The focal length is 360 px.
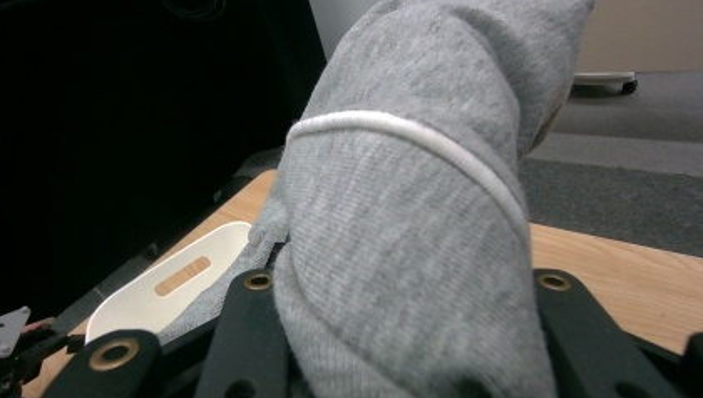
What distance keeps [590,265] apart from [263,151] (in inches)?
65.38

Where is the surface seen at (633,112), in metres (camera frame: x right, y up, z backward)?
(1.160, 0.355, -1.480)

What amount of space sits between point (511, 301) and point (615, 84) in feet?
6.824

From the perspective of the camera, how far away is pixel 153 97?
1316mm

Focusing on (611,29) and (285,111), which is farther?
(285,111)

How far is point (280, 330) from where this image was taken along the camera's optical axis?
0.071m

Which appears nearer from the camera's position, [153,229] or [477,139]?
[477,139]

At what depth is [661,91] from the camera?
1.531m

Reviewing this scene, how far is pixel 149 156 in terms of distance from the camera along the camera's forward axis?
1.381m

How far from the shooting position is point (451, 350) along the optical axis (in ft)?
0.188

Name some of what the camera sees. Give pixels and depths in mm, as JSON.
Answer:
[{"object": "cloth", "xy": [407, 206], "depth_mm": 67}]

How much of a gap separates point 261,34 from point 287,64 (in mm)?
150

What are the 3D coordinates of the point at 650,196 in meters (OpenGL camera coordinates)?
(0.945, 0.008, -1.138)

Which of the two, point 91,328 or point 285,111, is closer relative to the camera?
point 91,328

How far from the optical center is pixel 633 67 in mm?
1140

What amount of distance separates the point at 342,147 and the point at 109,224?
1.562m

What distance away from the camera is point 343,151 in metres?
0.075

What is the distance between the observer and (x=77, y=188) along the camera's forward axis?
1.219 metres
